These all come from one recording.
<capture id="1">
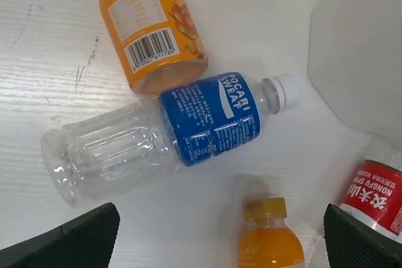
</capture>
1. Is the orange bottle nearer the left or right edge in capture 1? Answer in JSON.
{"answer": "right"}
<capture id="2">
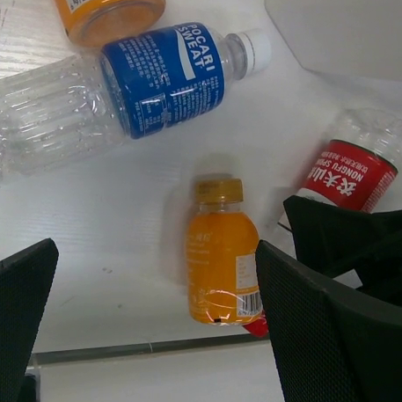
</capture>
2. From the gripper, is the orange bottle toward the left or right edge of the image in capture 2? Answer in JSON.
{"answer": "left"}
